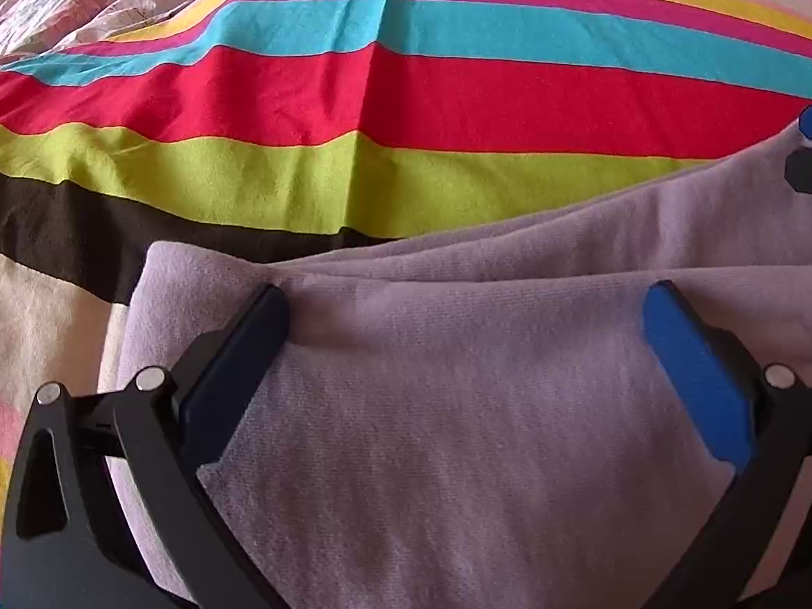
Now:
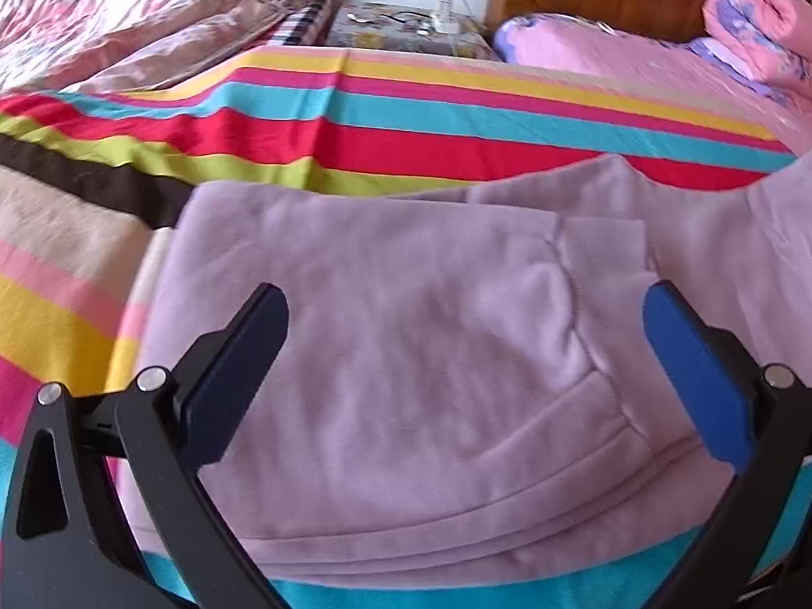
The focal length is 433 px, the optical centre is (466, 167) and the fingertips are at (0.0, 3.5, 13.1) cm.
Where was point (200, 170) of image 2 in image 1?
[173, 174]
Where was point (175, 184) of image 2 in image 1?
[132, 212]
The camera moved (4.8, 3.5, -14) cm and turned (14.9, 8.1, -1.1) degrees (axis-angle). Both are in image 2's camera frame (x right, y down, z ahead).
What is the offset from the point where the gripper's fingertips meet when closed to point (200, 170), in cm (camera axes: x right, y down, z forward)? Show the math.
In image 1: (173, 174)
Lens distortion: noticeable, but triangulation still works here
Without the rotation = (173, 174) rotated by (-14.9, -8.1, 1.1) degrees = (57, 291)
Parallax in x = 57 − 200 = -143 px
Pixels from centre = 57 − 466 = -409 px
Depth = (focal length × move right − pixels from centre × move ahead) ÷ parallax = (433 × 4.8 − (-409) × (-14)) ÷ (-143) = (2078.4 − 5726) ÷ (-143) = -3647.6 ÷ (-143) = 25.5 cm
Right of the camera ≈ -18.1 cm
Down from the camera ≈ 0.2 cm
From the fingertips = (right, down, depth) − fingertips = (-18.1, 0.2, 25.5) − (0.0, 3.5, 13.1) = (-18.1, -3.3, 12.4) cm
Would the fingertips close on that exact spot? no
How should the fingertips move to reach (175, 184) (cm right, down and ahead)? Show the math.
In image 1: (132, 212)
Lens distortion: noticeable, but triangulation still works here
Without the rotation = (132, 212) rotated by (-14.9, -8.1, 1.1) degrees = (-10, 339)
Parallax in x = -10 − 175 = -185 px
Pixels from centre = -10 − 466 = -476 px
Depth = (focal length × move right − pixels from centre × move ahead) ÷ parallax = (433 × 4.8 − (-476) × (-14)) ÷ (-185) = (2078.4 − 6664) ÷ (-185) = -4585.6 ÷ (-185) = 24.8 cm
Right of the camera ≈ -20.0 cm
Down from the camera ≈ 1.2 cm
From the fingertips = (right, down, depth) − fingertips = (-20.0, 1.2, 24.8) − (0.0, 3.5, 13.1) = (-20.0, -2.3, 11.7) cm
Would the fingertips close on that exact spot? no
